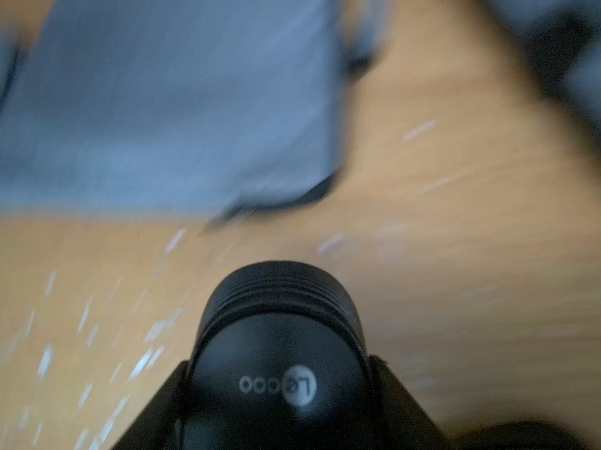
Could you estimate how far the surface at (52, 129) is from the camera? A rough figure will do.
0.19 metres
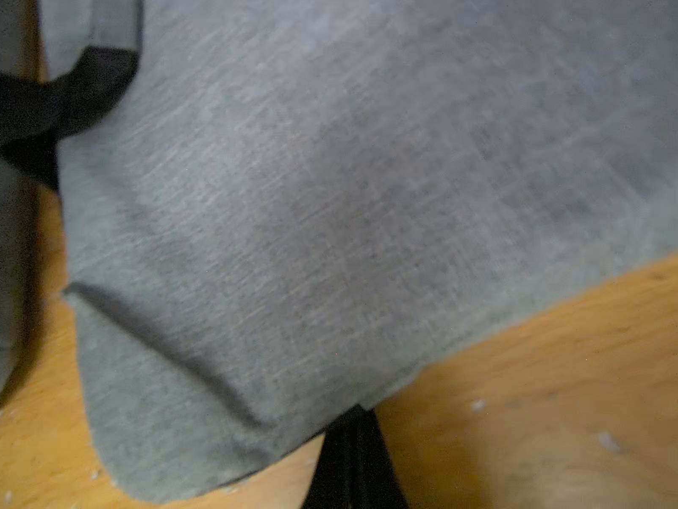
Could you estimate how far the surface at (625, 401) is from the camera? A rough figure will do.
0.08 metres
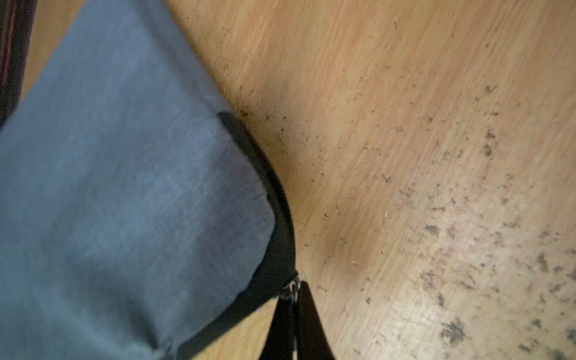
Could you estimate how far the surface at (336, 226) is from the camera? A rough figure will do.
0.13 metres
